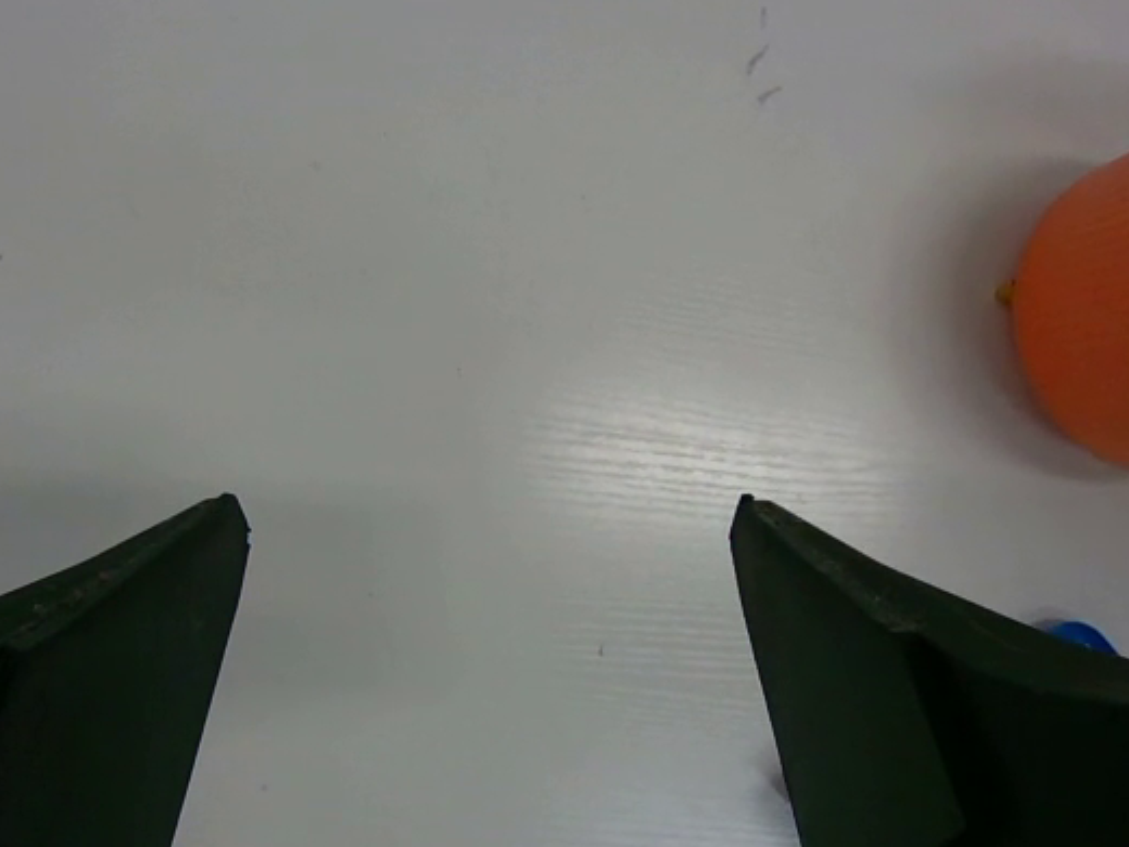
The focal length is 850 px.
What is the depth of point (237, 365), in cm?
34.9
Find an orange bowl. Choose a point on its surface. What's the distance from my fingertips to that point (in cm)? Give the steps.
Where the fingertips would meet: at (485, 516), depth ≈ 14.9 cm
Orange bowl: at (1110, 300), depth ≈ 31.8 cm
Forward = object depth − fingertip depth = 31.8 − 14.9 = 16.9 cm
Right of the fingertips ≈ 22.9 cm
Down from the fingertips ≈ -6.0 cm
Total distance = √(forward² + right² + down²) = √(16.9² + 22.9² + (-6.0)²) = 29.1 cm
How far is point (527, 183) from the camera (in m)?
0.370
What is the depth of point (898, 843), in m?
0.086
